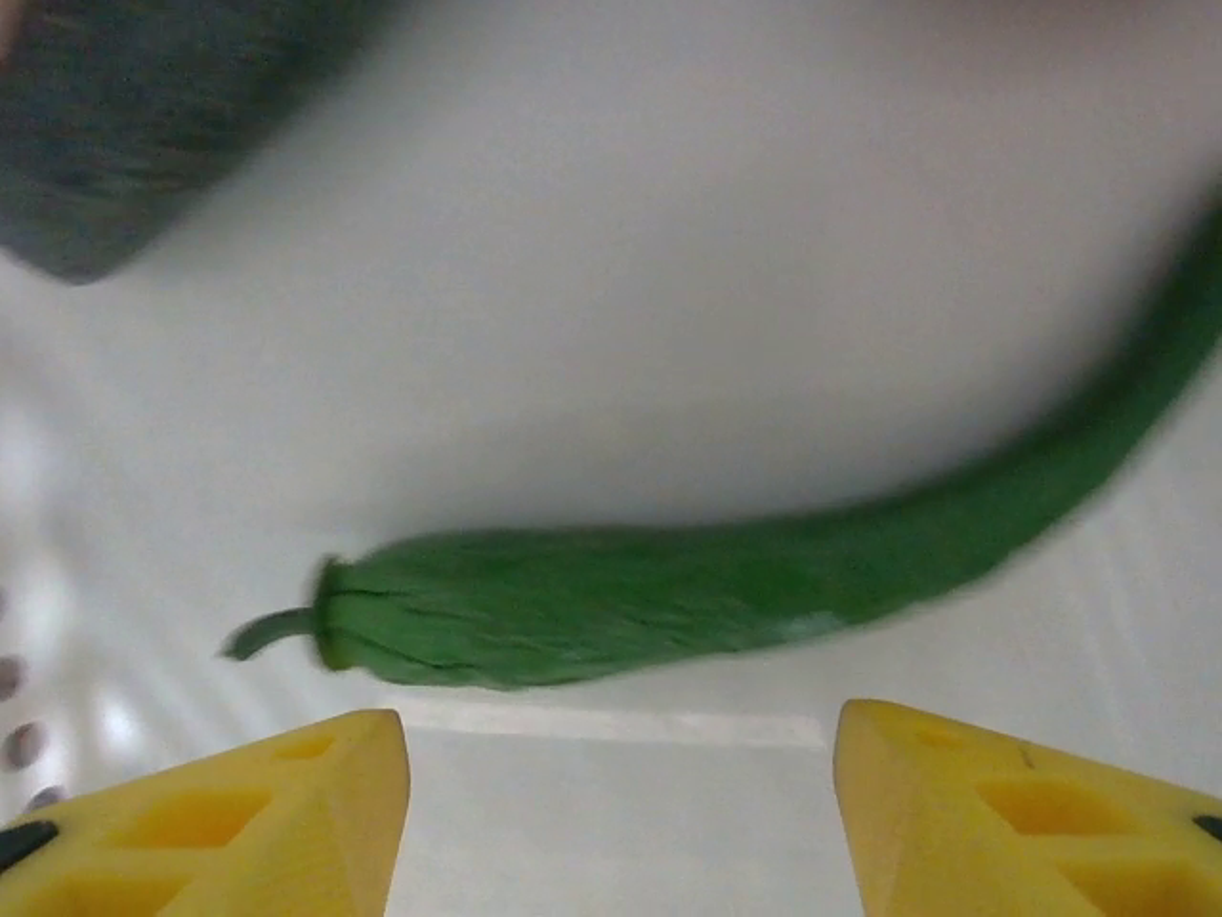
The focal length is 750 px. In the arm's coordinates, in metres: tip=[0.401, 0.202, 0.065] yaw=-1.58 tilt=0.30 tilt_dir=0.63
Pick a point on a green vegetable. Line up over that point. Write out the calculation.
Green vegetable: at (631, 600)
Spot straight below the gripper: (649, 651)
Error right in the picture ≈ -0.003 m
Error up in the picture ≈ 0.008 m
Picture right, in the arm's axes = (cos(yaw), sin(yaw)) = (cos(-1.58), sin(-1.58)) = (-0.009, -1.000)
Picture up, in the arm's axes = (-sin(yaw), cos(yaw)) = (1.000, -0.009)
Move = error right × picture right + error up × picture up = -0.003 × (-0.009, -1.000) + 0.008 × (1.000, -0.009) = (0.008, 0.003) m
Target = tip + move = (0.401, 0.202) + (0.008, 0.003) = (0.409, 0.205) m
Distance to move = √(0.008² + 0.003²) = 0.009 m
Lined up already (within 0.02 m)? 0.009 < 0.02, so yes
